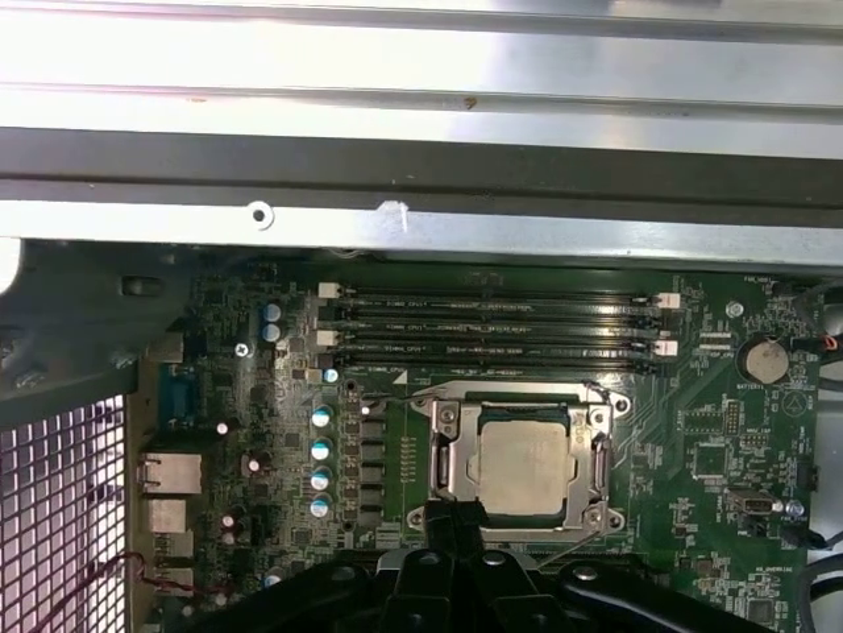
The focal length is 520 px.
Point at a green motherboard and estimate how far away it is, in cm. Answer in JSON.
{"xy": [329, 368], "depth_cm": 22.5}
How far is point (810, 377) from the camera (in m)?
0.250
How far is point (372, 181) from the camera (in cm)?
8.9
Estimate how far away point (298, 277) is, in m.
0.242
